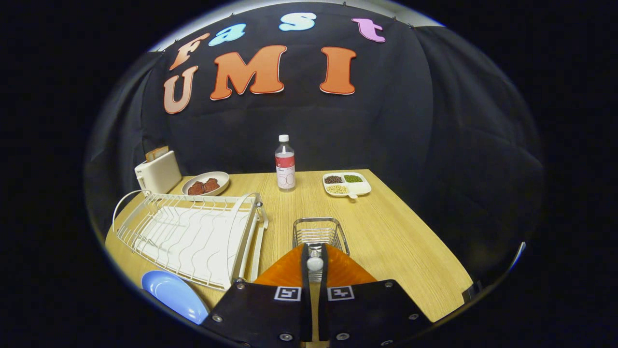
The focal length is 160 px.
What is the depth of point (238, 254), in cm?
17.6
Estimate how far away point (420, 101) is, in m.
0.54
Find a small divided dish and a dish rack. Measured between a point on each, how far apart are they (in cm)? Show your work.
Small divided dish: pixel (357, 189), depth ≈ 46.6 cm
Dish rack: pixel (187, 232), depth ≈ 26.3 cm
Difference across the image ≈ 44.2 cm
Depth difference = 46.6 − 26.3 = 20.3 cm
Straight-line distance = √(difference across the image² + depth difference²) = √(44.2² + 20.3²) = 48.6 cm
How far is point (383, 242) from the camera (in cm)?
27.7
